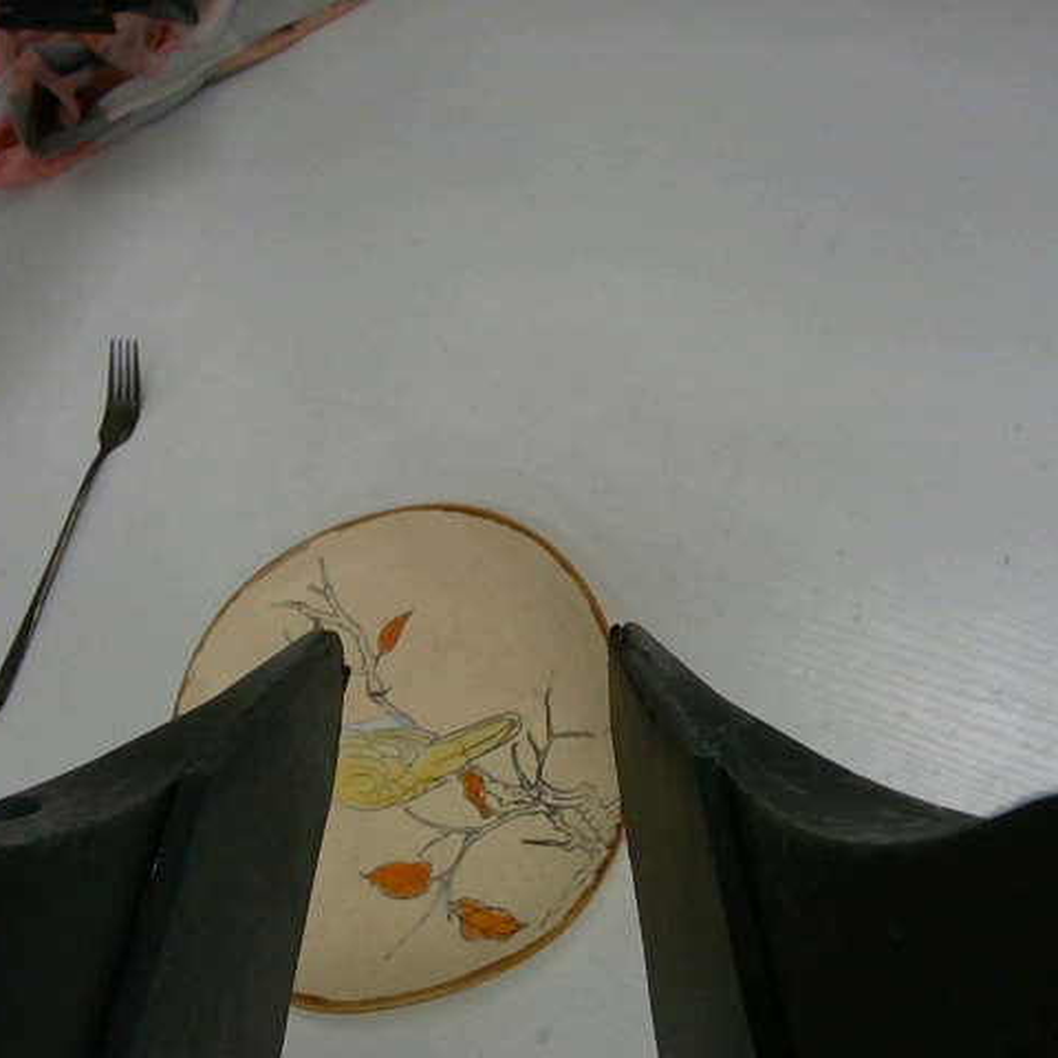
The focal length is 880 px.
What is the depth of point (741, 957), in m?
0.062
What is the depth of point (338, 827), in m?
0.348
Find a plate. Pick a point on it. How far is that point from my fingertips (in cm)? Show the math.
Where the fingertips would meet: at (473, 648), depth ≈ 14.9 cm
Plate: at (472, 832), depth ≈ 33.3 cm
Forward = object depth - fingertip depth = 33.3 - 14.9 = 18.4 cm
Right of the fingertips ≈ -0.7 cm
Down from the fingertips ≈ 9.4 cm
Distance = sqrt(forward^2 + right^2 + down^2) = sqrt(18.4^2 + (-0.7)^2 + 9.4^2) = 20.7 cm
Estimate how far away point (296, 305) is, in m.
0.488
